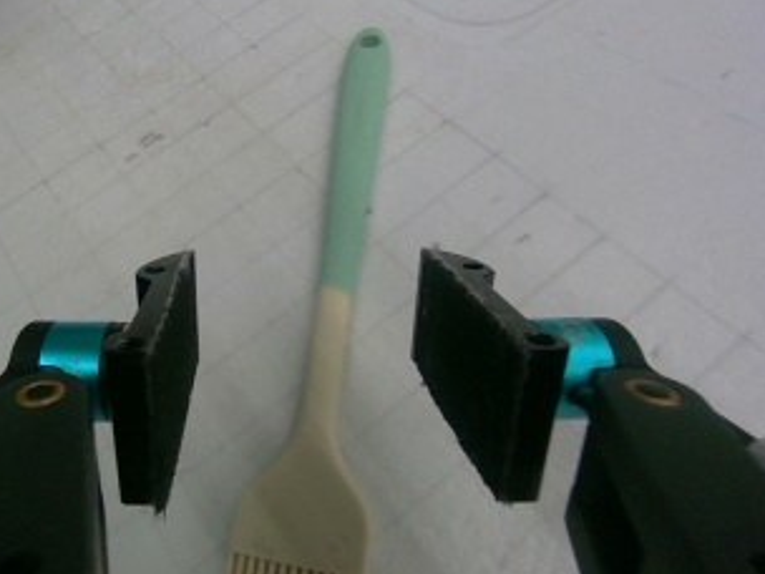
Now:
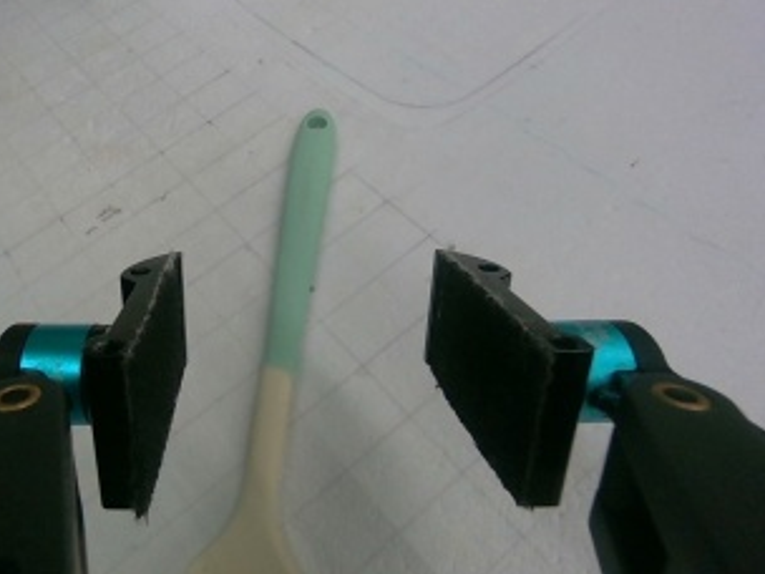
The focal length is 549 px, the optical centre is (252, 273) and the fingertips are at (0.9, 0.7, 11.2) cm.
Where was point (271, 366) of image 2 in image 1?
[328, 287]
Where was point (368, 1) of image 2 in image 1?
out of view
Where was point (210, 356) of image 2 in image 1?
[261, 279]
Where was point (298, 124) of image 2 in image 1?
[349, 44]
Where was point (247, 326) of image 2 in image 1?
[301, 248]
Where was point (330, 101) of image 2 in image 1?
[383, 21]
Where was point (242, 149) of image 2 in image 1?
[290, 72]
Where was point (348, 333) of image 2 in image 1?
[408, 255]
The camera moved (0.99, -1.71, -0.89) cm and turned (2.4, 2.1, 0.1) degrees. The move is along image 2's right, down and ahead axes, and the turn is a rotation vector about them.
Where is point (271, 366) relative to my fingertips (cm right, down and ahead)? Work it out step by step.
Match in image 1: (328, 287)
Lens distortion: small
Without the rotation = (328, 287) rotated by (-2.4, -2.1, -0.1) degrees = (308, 310)
Parallax in y = 310 - 366 = -56 px
Pixels from centre = 310 - 273 = 37 px
Depth = (focal length * move down - pixels from centre * move ahead) / parallax = (549 * (-1.71) - 37 * (-0.89)) / (-56) = (-938.79 - (-32.93)) / (-56) = -905.86 / (-56) = 16.2 cm
Right of the camera = (x - centre x) * depth / focal length = (271 - 252) * 16.2 / 549 = 0.6 cm
Down from the camera = (y - centre y) * depth / focal length = (366 - 273) * 16.2 / 549 = 2.7 cm
From the fingertips = (right, down, depth) - fingertips = (0.6, 2.7, 16.2) - (0.9, 0.7, 11.2) = (-0.3, 2.0, 5.0) cm
Between the fingers? no
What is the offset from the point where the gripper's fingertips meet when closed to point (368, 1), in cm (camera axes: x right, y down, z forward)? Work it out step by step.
Match in image 1: out of view, so can't triangulate
Estimated depth ~ 24.8 cm
Right of the camera = (x - centre x) * depth / focal length = (368 - 252) * 24.8 / 549 = 5.2 cm
Down from the camera = (y - centre y) * depth / focal length = (1 - 273) * 24.8 / 549 = -12.3 cm
From the fingertips = (right, down, depth) - fingertips = (5.2, -12.3, 24.8) - (0.9, 0.7, 11.2) = (4.3, -13.0, 13.6) cm
Between the fingers? no
